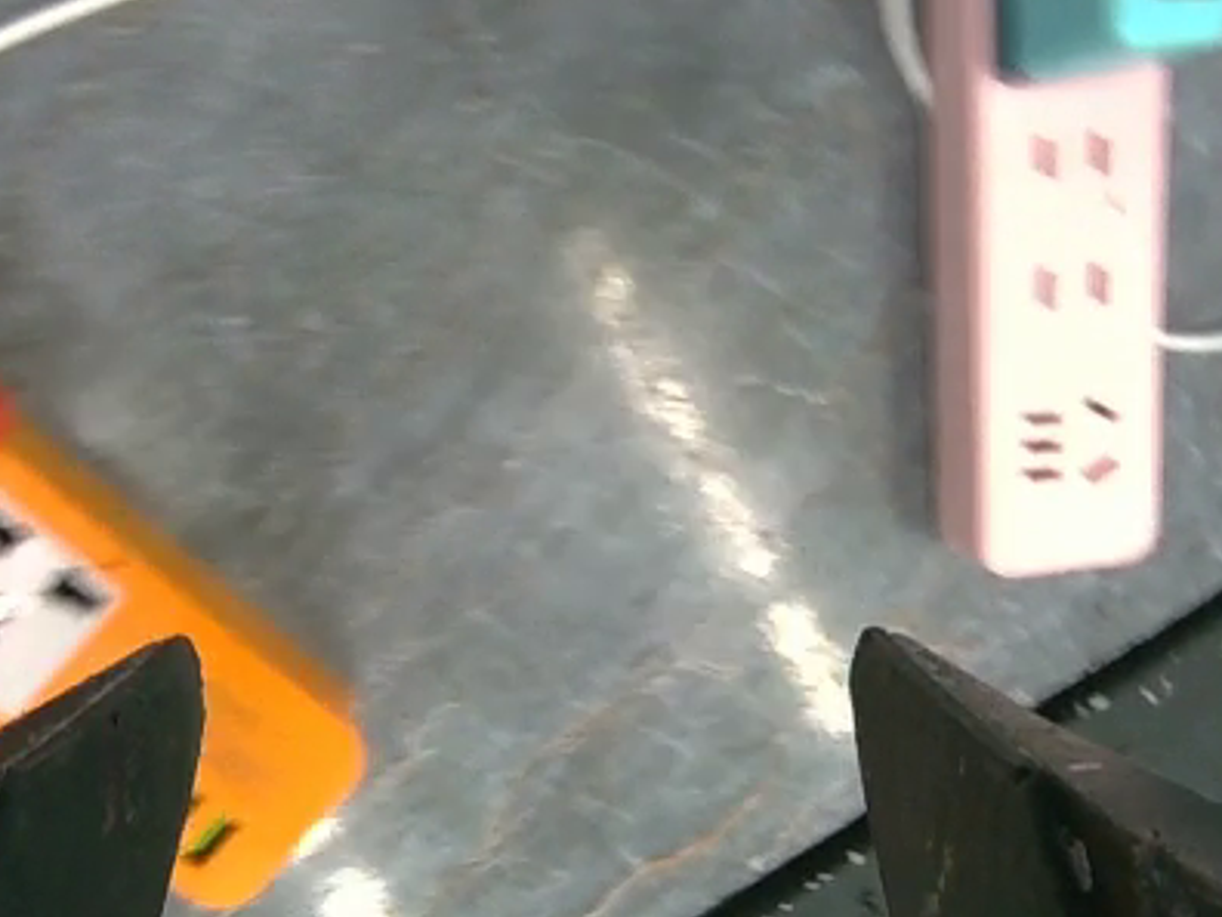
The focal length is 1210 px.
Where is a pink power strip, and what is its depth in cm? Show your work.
Position in the image: (1047, 192)
Edges: (933, 172), (1164, 172)
Apparent size = 1164 - 933 = 231 px
Physical size ~ 4.9 cm
Distance from the camera = focal length * physical size / apparent size = 1210 * 4.9 / 231 = 25.7 cm
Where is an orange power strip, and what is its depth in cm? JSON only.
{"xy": [32, 585], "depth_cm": 23.3}
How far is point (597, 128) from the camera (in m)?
0.270
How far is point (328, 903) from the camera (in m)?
0.286
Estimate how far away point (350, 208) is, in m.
0.263
